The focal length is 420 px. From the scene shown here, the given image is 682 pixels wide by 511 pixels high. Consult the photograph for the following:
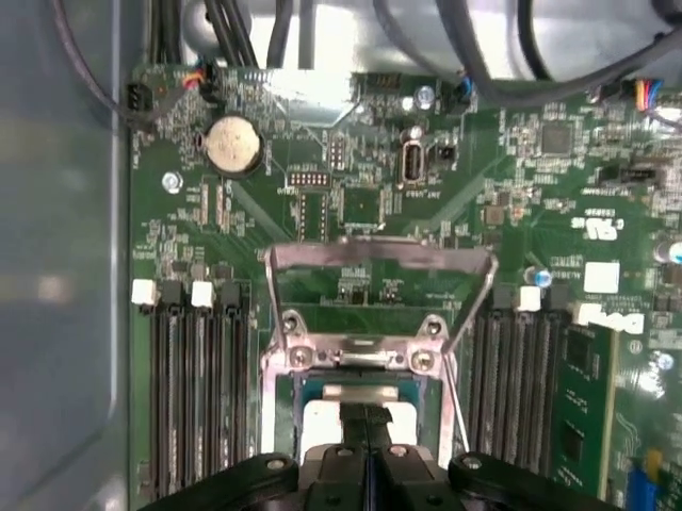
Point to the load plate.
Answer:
[378,254]

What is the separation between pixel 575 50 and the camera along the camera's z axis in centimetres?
17.5

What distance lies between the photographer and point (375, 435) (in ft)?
0.42

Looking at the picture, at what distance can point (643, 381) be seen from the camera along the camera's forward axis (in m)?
0.17

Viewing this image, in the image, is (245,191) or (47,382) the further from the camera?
(245,191)

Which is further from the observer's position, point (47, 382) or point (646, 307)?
point (646, 307)

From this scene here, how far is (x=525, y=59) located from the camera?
16.8 cm

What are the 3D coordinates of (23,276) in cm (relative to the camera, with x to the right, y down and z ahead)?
(-8.5, 0.4, 11.1)

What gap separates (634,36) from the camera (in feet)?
0.57

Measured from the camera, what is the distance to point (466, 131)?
16.4 centimetres

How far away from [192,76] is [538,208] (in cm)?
13.6

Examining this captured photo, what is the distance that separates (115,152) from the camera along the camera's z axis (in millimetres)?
155

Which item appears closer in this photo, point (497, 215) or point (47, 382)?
point (47, 382)

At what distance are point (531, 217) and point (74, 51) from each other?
165 mm

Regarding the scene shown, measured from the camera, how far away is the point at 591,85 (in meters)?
0.16

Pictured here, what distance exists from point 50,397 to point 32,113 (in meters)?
0.08

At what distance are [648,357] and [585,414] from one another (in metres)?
0.05

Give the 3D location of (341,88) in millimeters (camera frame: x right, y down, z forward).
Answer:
(0, -66, 161)
